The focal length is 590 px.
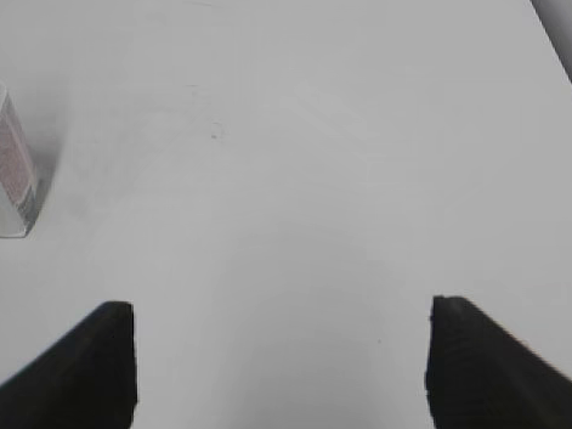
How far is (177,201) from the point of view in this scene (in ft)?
1.408

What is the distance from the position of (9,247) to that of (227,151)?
0.548 ft

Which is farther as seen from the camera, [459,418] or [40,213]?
[40,213]

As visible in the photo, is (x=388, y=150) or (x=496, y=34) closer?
(x=388, y=150)

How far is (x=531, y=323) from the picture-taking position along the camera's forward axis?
382 millimetres

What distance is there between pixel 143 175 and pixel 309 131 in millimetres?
134

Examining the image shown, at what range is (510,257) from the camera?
1.353 feet

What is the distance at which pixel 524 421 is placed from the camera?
0.081m

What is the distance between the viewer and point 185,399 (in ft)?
1.125

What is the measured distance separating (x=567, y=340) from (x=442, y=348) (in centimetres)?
30.7

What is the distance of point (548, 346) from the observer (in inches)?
14.67

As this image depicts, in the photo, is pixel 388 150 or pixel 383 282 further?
pixel 388 150

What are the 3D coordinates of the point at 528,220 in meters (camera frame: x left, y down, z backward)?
(-0.176, 0.004, -0.432)

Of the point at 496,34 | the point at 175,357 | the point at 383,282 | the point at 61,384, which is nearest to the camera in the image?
the point at 61,384

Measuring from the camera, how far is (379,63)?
1.745 feet

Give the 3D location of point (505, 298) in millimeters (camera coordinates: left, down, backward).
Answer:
(-145, 55, -392)

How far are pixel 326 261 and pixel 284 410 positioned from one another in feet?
0.344

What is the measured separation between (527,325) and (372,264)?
0.105 m

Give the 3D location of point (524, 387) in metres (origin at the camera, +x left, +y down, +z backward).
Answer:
(-0.034, 0.025, -0.085)

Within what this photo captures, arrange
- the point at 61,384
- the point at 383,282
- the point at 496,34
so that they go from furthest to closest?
the point at 496,34, the point at 383,282, the point at 61,384

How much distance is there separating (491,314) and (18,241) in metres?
0.315

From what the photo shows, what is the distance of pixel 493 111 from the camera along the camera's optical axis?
1.645 feet

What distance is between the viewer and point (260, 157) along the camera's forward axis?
459 mm
